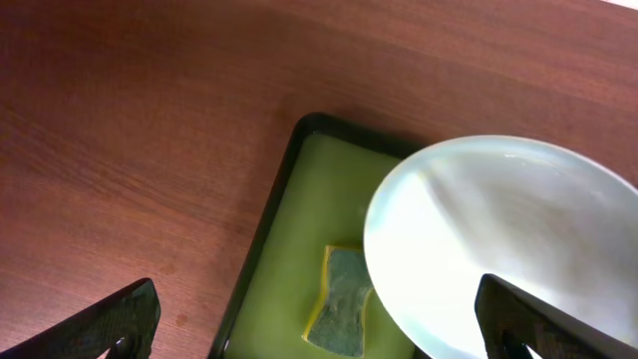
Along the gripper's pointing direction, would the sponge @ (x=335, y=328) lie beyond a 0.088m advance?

yep

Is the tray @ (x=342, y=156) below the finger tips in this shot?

nope

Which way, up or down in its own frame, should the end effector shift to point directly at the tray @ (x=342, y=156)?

down

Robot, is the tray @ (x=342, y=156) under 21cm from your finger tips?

nope

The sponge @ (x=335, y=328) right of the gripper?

yep

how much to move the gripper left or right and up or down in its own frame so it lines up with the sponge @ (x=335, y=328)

0.015m right / 0.179m down

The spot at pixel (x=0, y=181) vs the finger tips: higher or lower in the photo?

higher

